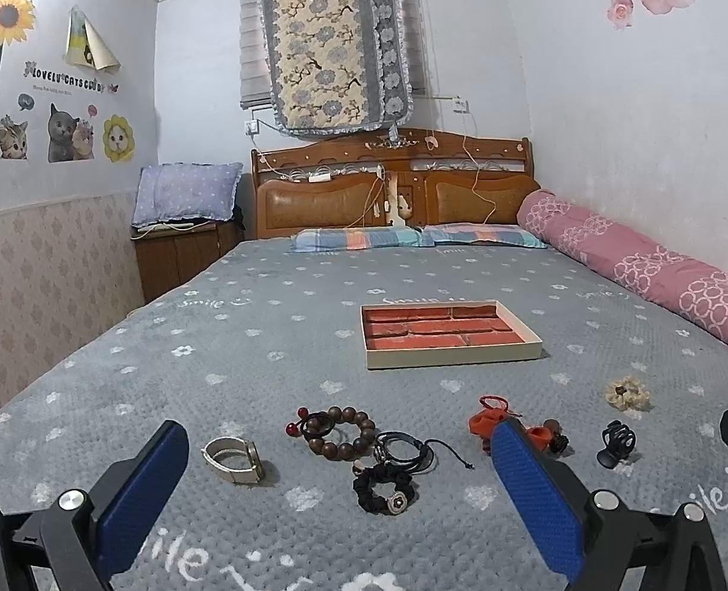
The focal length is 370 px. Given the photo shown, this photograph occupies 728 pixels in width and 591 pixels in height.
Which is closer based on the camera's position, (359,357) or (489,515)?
(489,515)

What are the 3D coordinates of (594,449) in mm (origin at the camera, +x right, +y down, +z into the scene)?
(303, 192, 379)

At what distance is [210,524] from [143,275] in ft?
7.00

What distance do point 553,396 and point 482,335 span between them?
24.7 centimetres

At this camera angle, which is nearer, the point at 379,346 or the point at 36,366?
the point at 379,346

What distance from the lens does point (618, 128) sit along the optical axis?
1243 millimetres

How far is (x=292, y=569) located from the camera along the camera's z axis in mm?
248

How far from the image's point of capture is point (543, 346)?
0.68m

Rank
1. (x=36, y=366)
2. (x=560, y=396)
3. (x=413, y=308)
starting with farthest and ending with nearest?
(x=36, y=366), (x=413, y=308), (x=560, y=396)

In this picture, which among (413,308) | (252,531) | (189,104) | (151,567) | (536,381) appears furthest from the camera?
(189,104)

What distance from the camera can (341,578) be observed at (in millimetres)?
241

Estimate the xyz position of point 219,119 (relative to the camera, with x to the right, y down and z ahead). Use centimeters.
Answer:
(-94.4, -120.5, 214.4)

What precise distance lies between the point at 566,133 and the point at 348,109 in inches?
51.07

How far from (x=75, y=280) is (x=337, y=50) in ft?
6.59

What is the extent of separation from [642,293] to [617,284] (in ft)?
0.53

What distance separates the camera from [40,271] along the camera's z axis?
1.16 meters

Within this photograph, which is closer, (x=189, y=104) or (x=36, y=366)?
(x=36, y=366)

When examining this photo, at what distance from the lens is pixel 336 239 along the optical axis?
70.41 inches

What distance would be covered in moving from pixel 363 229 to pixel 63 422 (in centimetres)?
174.4

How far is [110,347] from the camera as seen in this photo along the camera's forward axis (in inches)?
28.06

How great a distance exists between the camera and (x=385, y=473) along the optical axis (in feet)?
1.21

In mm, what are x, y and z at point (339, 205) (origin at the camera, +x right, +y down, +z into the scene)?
(-140, -529, 2122)

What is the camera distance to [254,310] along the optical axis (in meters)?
0.94
